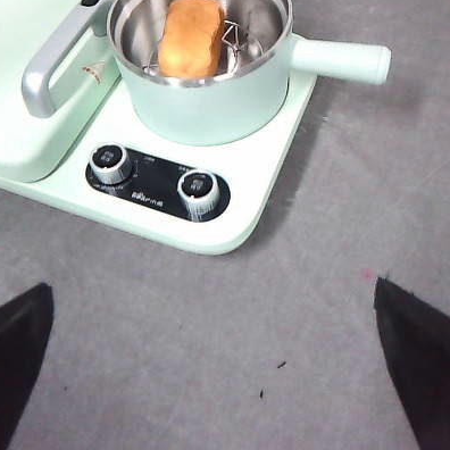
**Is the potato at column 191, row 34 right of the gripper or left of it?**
left

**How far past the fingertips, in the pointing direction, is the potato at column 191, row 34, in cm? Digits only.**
33.1

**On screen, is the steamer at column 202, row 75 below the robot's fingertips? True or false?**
false

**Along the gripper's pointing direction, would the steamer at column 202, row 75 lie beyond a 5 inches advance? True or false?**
true

